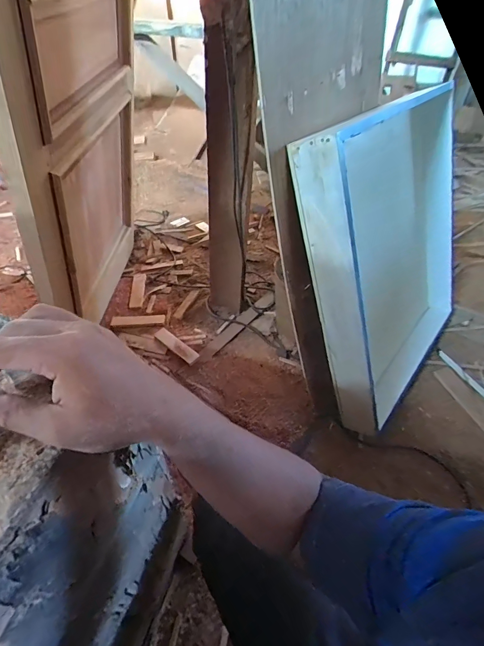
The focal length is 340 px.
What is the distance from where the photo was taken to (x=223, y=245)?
1118 mm

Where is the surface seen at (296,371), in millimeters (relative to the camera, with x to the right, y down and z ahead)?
(187, 166, 1173)

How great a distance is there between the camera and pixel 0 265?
159.8 cm

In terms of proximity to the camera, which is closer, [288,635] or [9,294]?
[288,635]

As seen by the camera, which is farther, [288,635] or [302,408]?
[302,408]

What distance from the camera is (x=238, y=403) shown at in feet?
3.571

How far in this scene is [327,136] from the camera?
0.621m

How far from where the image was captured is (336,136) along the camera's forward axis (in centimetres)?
60.6

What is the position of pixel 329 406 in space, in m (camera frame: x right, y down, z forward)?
(0.251, 0.240, 0.995)

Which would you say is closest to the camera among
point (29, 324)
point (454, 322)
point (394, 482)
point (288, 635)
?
point (29, 324)

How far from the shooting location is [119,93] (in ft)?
3.272

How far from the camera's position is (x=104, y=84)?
0.886 meters

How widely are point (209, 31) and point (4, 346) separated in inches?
32.73

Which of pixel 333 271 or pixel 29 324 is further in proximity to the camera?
pixel 333 271

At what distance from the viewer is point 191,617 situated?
73.5 cm

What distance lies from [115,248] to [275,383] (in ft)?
2.704

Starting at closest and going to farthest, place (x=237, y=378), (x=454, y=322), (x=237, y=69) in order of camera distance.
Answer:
1. (x=237, y=69)
2. (x=237, y=378)
3. (x=454, y=322)

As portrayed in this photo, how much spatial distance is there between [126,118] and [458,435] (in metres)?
1.474

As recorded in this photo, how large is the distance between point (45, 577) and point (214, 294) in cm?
106.0

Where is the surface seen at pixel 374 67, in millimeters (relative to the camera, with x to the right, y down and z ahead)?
(328, -630, 850)

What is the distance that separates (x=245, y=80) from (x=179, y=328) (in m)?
0.829

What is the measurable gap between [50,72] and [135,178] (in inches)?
64.29

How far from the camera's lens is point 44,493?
0.820ft
